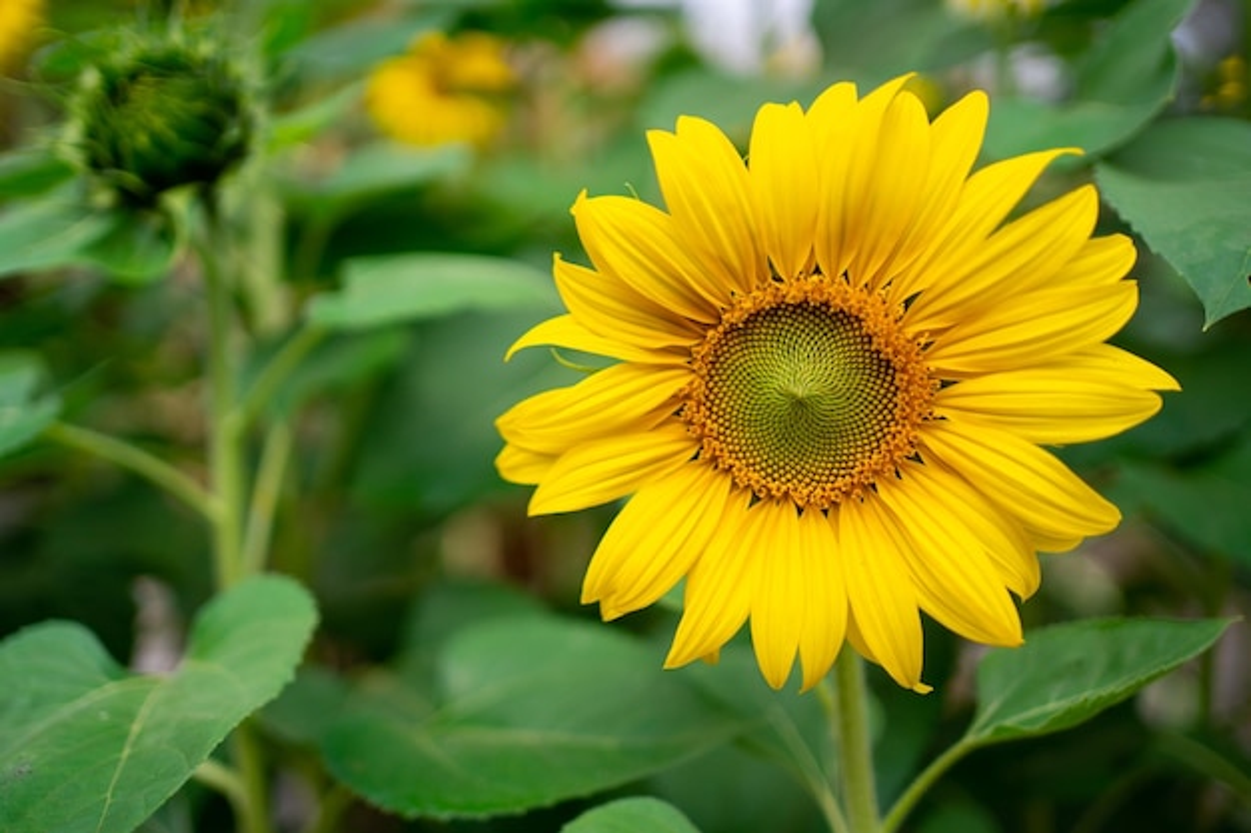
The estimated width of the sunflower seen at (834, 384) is 14.5 cm.
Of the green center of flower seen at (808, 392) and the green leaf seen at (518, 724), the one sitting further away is the green leaf.
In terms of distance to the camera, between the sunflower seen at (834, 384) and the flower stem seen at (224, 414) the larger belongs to the flower stem.
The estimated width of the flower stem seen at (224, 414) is 0.8 cm.
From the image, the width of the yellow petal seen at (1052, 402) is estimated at 1.7 cm.
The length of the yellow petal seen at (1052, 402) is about 4.8 cm.
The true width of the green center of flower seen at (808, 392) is 5.3 cm.
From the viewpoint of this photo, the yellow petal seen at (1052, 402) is 39.8 cm away.
